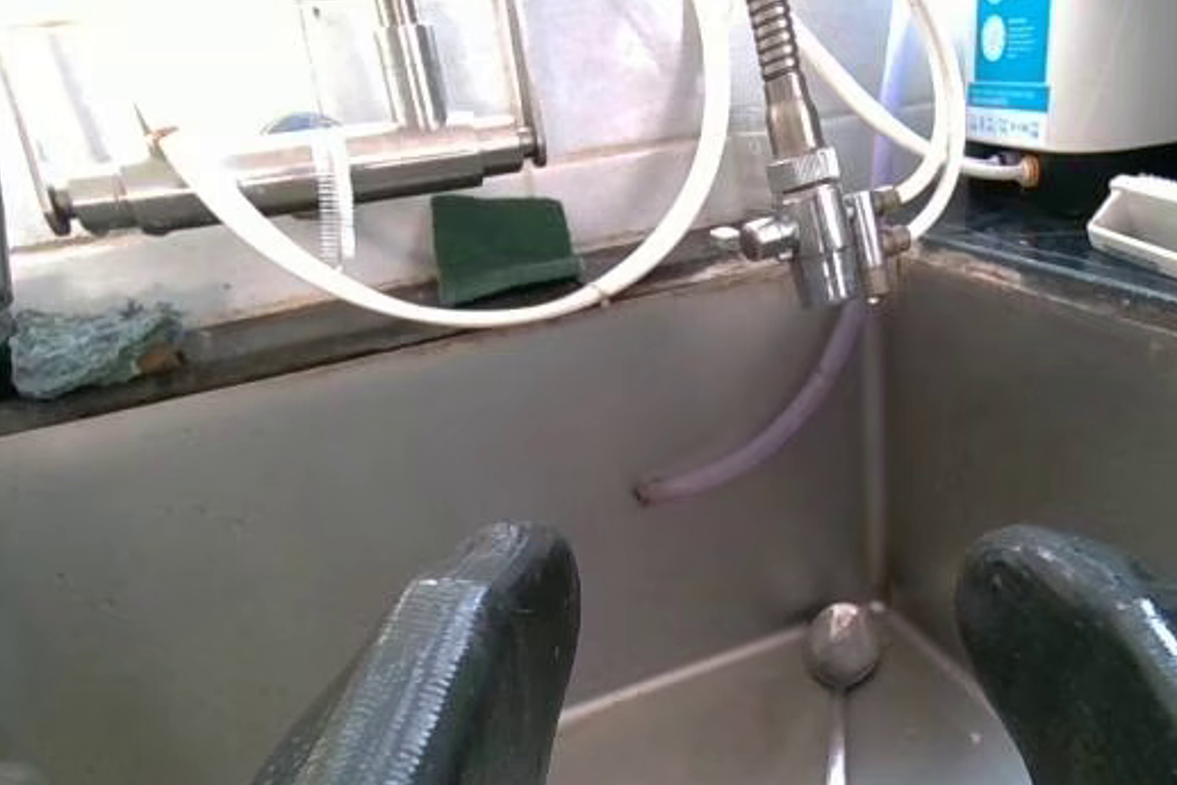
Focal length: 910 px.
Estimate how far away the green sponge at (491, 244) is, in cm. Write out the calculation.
Real size ≈ 5.9 cm
Endpoints: (437, 251), (568, 235)
Apparent size = √((568 - 437)² + (251 - 235)²) = 132 px
Distance from the camera = focal length · real size / apparent size = 910 · 5.9 / 132 = 40.7 cm
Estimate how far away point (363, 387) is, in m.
0.377
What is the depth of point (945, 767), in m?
0.436
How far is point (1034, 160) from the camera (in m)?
0.426
